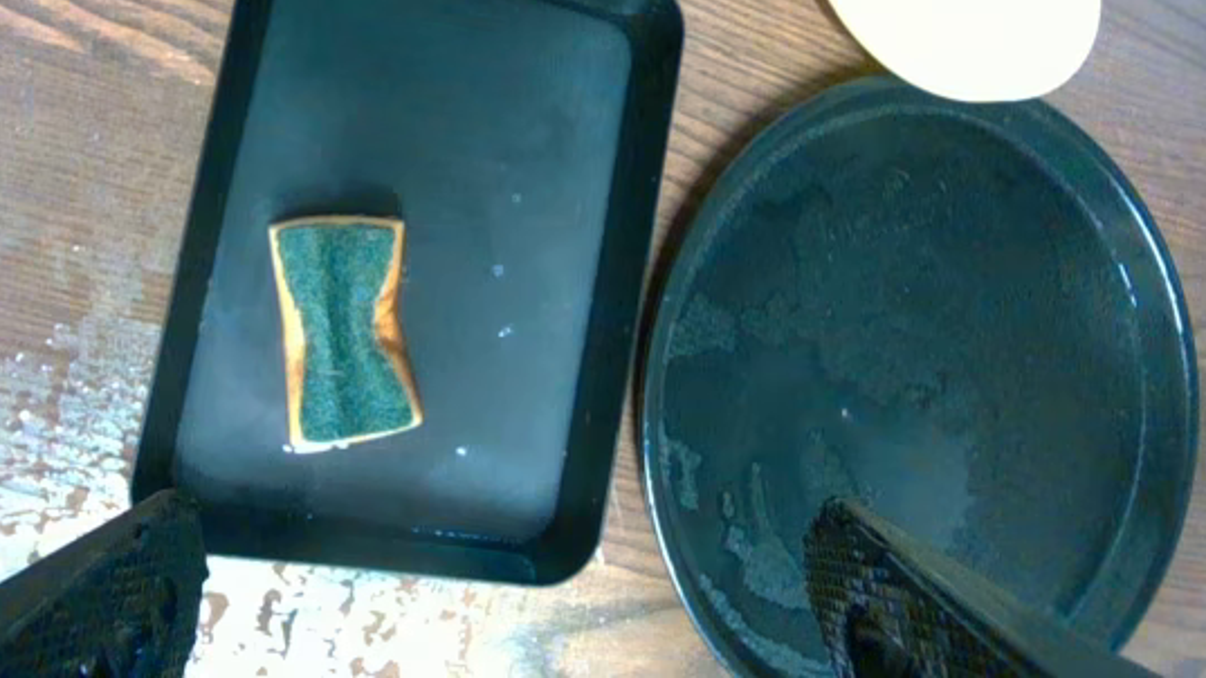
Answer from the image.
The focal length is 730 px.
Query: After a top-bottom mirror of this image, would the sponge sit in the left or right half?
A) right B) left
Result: B
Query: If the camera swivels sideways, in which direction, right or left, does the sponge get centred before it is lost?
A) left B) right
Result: A
